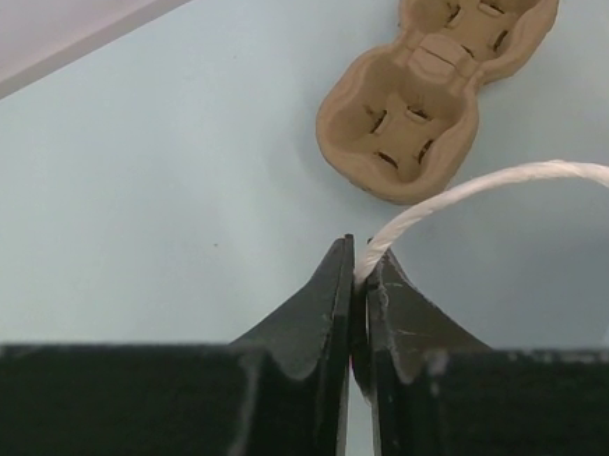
the tan pulp cup carrier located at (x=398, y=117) camera range (centimeters): 42.8
the tan pulp cup carrier left-right offset from the fingertips (centimeters): right: 2.9
